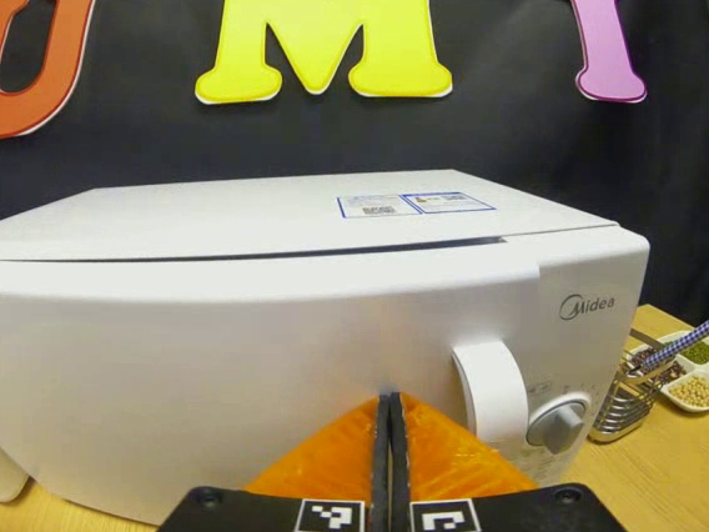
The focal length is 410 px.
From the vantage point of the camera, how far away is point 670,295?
2.067 ft

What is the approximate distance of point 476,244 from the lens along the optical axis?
0.483 ft

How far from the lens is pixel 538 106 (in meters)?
0.51

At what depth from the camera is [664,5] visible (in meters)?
0.44

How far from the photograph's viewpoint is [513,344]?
0.14 m

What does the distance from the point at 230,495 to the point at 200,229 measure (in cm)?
13.5

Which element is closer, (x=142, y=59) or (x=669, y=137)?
(x=142, y=59)

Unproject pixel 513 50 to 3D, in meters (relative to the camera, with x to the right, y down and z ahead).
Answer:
(0.234, -0.363, 0.480)

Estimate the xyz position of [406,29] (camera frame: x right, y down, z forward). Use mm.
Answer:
(65, -372, 462)

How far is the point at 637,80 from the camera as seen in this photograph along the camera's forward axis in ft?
1.62

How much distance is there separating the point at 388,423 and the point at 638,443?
1.005ft

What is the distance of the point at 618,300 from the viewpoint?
0.14 meters

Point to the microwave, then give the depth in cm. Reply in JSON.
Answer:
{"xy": [251, 351], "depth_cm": 12.7}

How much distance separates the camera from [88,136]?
41.5 centimetres

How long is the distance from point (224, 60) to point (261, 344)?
0.47 metres

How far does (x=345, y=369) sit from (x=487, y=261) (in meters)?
0.07

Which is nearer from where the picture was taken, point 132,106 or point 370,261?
point 370,261

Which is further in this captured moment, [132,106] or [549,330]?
[132,106]
